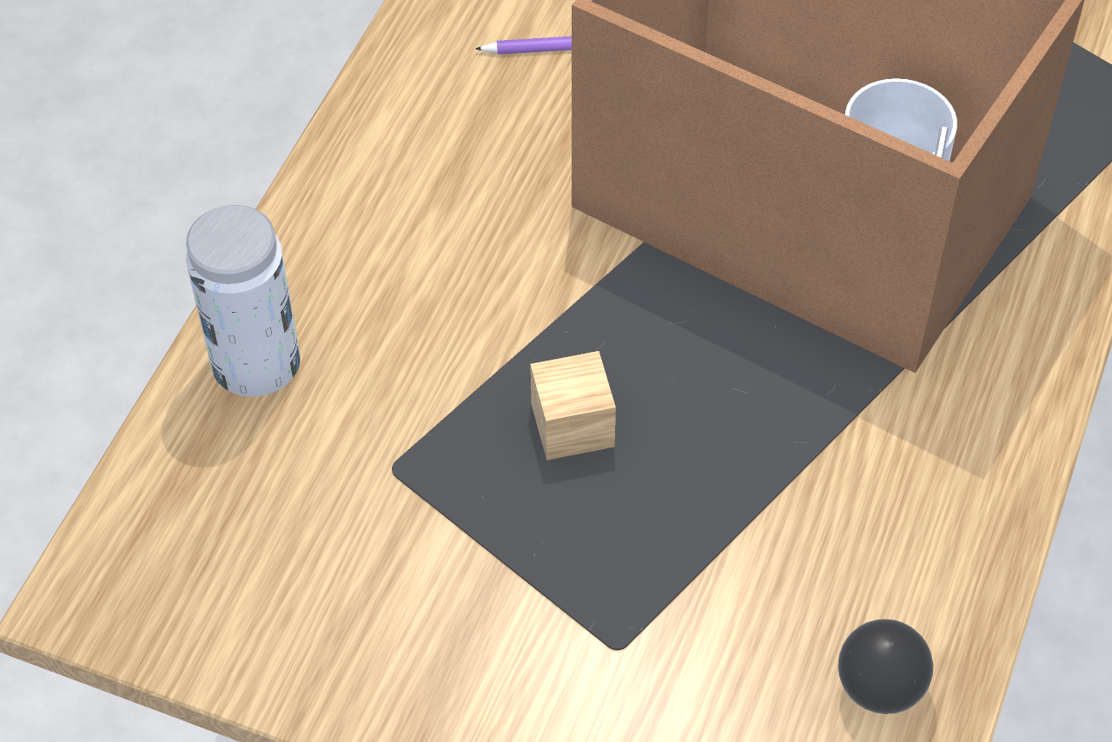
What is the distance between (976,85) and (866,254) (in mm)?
190

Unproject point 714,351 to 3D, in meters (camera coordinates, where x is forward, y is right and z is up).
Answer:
(1.581, 0.118, 0.015)

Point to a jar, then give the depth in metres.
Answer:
(242, 300), 1.461 metres

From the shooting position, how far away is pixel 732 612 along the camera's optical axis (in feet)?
4.774

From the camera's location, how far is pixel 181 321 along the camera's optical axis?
2.494m

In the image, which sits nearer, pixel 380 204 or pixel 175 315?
pixel 380 204

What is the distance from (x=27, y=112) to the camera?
268.6cm

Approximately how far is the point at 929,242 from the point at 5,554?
1245mm

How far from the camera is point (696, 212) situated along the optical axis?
1577 millimetres

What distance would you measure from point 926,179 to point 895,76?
25.2cm

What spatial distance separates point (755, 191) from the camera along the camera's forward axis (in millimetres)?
1519

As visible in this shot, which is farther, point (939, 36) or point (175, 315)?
point (175, 315)

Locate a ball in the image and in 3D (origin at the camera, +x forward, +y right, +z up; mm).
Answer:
(885, 666), at (1366, 212, -190)

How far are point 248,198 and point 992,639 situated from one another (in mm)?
1398

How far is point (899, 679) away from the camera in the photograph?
4.480 ft

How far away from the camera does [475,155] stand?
1.697 m

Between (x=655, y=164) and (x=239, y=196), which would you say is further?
(x=239, y=196)

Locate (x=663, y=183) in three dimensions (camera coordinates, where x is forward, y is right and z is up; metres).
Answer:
(1.574, 0.080, 0.139)

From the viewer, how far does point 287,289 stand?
150.1cm
